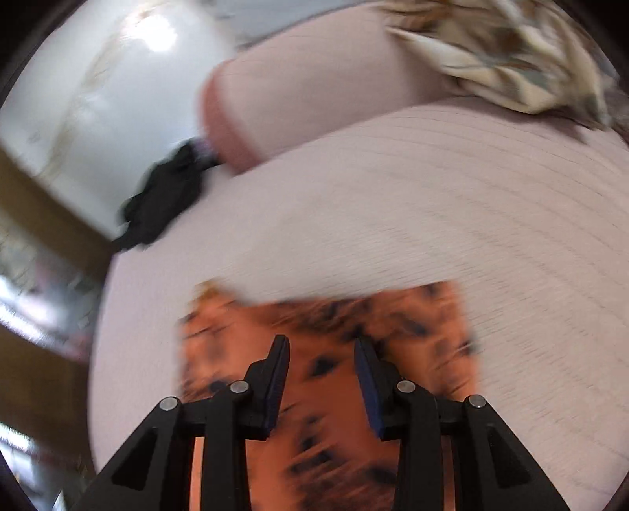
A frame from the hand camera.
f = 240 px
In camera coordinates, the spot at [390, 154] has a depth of 27.4 centimetres.
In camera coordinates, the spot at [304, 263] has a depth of 25.0 centimetres.
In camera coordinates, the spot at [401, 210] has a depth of 22.7 centimetres.
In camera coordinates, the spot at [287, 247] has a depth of 27.2 centimetres.
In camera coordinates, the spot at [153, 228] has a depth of 41.8 centimetres.
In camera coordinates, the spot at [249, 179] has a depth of 40.6 centimetres.
